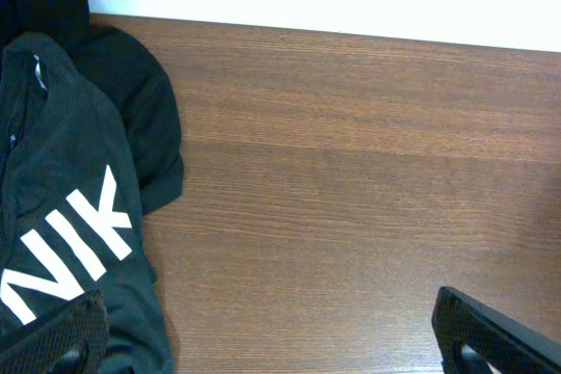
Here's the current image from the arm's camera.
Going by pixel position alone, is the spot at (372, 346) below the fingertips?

yes

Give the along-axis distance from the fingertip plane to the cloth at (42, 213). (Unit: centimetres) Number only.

22.1

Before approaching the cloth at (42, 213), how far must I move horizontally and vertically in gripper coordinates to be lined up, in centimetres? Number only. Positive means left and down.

(+23.3, +10.0)

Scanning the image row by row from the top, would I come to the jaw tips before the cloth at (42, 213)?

no

